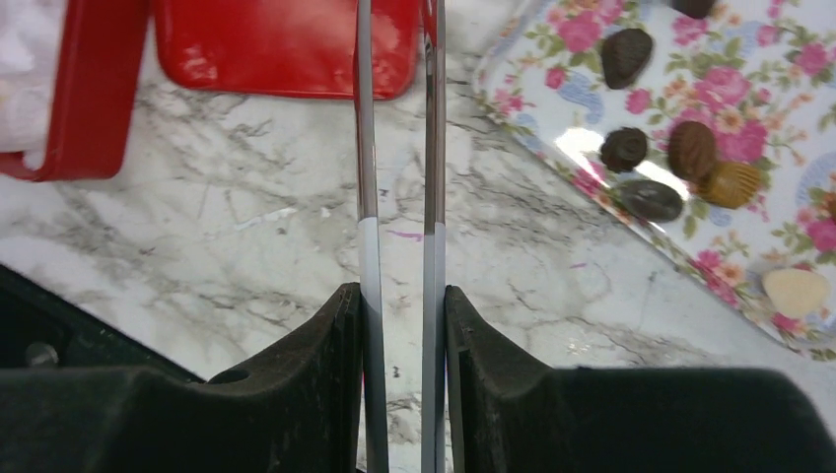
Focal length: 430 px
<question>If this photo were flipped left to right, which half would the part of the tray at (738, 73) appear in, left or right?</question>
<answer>Left</answer>
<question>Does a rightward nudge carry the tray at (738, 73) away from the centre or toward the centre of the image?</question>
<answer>Away from the centre</answer>
